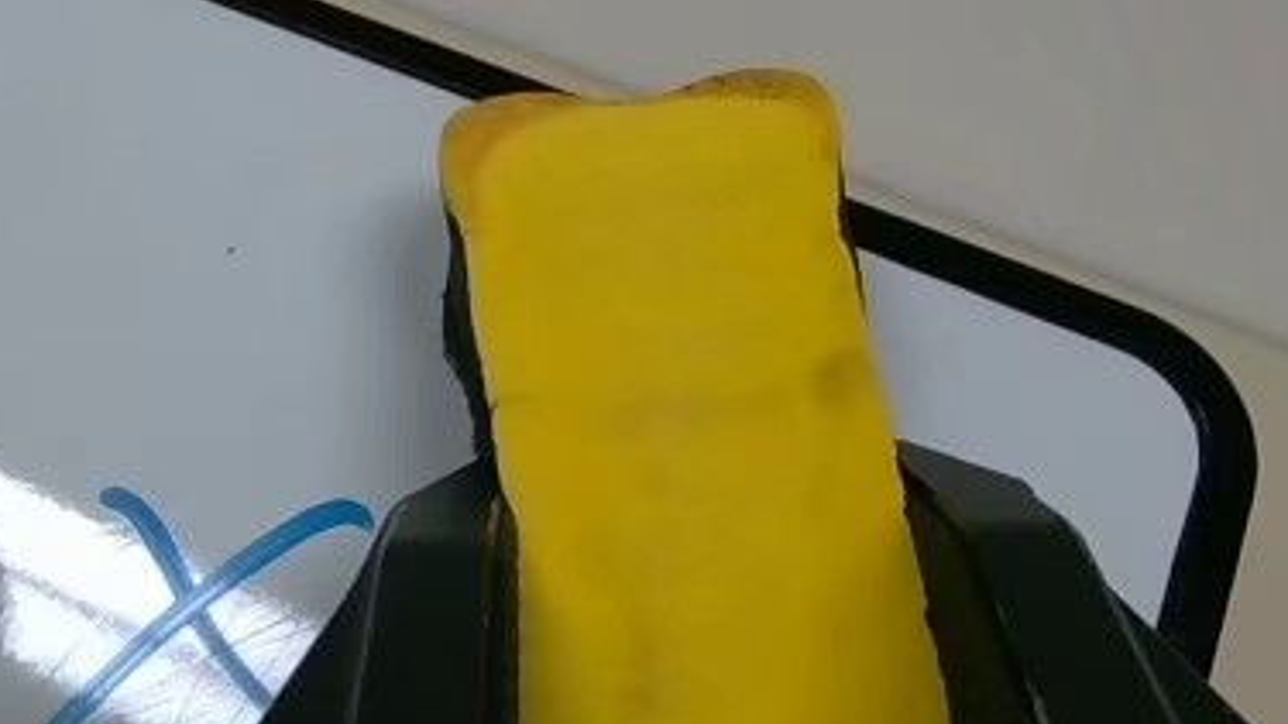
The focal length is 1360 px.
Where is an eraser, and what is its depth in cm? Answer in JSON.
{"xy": [702, 554], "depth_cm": 8.7}
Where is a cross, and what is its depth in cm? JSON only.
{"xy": [194, 602], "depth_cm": 12.1}
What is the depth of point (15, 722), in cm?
11.6
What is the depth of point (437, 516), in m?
0.091
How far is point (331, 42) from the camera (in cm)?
14.6
